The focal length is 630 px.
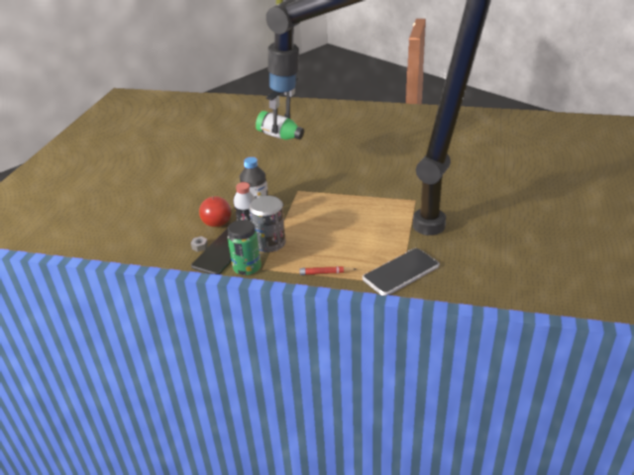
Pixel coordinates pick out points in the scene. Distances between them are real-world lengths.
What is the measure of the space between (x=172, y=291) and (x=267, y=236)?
21.22 inches

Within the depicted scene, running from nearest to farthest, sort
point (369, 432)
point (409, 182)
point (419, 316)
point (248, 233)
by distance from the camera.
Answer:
point (419, 316), point (369, 432), point (248, 233), point (409, 182)

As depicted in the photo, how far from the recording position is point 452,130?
1.290m

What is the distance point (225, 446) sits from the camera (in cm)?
105.9

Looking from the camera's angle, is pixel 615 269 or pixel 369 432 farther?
pixel 615 269

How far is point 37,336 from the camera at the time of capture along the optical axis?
996 mm

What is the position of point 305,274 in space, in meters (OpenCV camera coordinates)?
(-0.024, 0.080, 1.345)

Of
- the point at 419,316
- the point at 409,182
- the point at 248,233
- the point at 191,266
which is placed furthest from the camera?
the point at 409,182

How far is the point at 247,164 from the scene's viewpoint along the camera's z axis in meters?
1.477

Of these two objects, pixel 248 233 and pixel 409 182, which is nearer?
pixel 248 233

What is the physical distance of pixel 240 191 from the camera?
142.5 centimetres

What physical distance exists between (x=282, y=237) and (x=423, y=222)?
32.1 centimetres

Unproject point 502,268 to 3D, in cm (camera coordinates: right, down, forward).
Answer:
(39.6, 6.7, 133.6)

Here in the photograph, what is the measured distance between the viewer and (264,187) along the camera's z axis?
59.58 inches

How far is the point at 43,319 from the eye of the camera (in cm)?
96.4

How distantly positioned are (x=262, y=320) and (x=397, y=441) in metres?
0.291

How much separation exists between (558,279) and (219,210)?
0.763 metres

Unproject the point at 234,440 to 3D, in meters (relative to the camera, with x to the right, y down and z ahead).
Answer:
(-0.138, 0.339, 1.042)

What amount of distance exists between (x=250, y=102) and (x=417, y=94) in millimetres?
789

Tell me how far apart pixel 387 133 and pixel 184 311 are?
1134 millimetres

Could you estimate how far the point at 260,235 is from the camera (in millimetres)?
1387

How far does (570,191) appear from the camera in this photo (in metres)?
1.561
